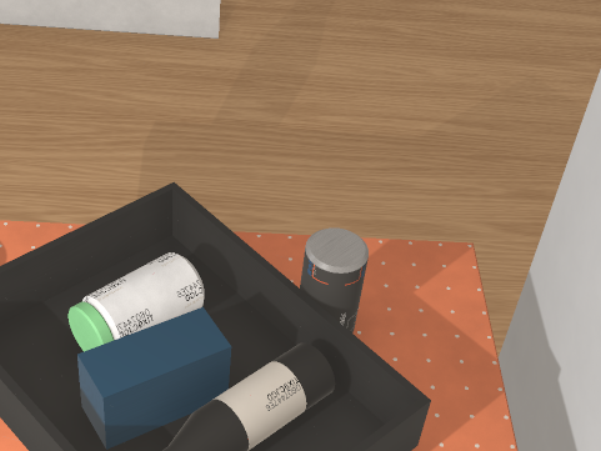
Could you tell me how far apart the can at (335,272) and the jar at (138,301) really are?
Around 20.3 centimetres, point to point.
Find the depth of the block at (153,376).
Its depth is about 96.5 centimetres.
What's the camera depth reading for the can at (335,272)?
About 104.2 centimetres from the camera.
